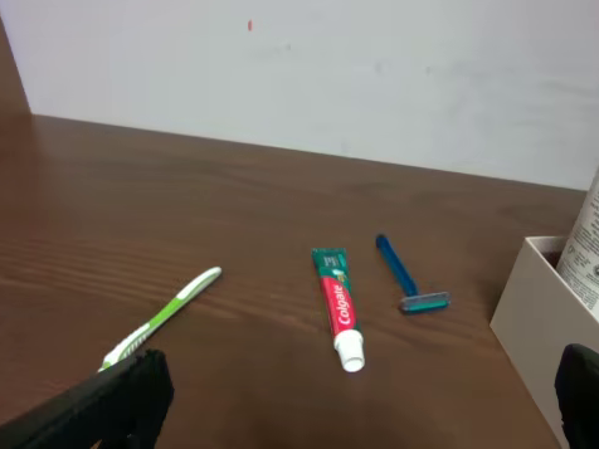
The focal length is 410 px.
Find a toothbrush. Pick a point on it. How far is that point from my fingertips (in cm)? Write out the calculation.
Where the fingertips would meet: at (350, 368), depth ≈ 9.5 cm
Toothbrush: at (131, 342), depth ≈ 28.9 cm
Ahead = object depth − fingertip depth = 28.9 − 9.5 = 19.4 cm
Right of the fingertips ≈ -15.8 cm
Down from the fingertips ≈ 5.1 cm
Total distance = √(ahead² + right² + down²) = √(19.4² + (-15.8)² + 5.1²) = 25.5 cm
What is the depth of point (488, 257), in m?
0.438
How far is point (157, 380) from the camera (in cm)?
9.0
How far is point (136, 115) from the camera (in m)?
0.621
